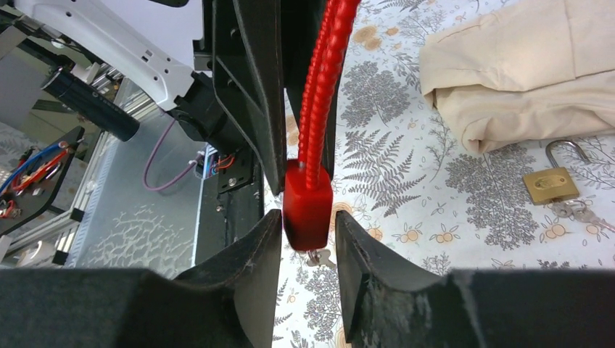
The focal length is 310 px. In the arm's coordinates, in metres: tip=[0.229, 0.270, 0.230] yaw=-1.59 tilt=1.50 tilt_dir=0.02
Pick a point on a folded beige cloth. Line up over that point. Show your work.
Folded beige cloth: at (522, 64)
Where the gripper would land: (308, 216)
Gap right in the image ≈ 0.170 m
Gap up in the image ≈ 0.225 m
Image right, in the arm's axes = (cos(yaw), sin(yaw)) = (cos(-1.59), sin(-1.59)) = (-0.019, -1.000)
Image up, in the arm's axes = (-sin(yaw), cos(yaw)) = (1.000, -0.019)
Move = gap right · image right + gap up · image up = 0.170 · (-0.019, -1.000) + 0.225 · (1.000, -0.019) = (0.222, -0.174) m
Goal = tip + move = (0.229, 0.270) + (0.222, -0.174) = (0.451, 0.096) m
Distance to move = √(0.222² + (-0.174)²) = 0.282 m
Lined up before moving (within 0.02 m)? 0.282 ≥ 0.02, so no
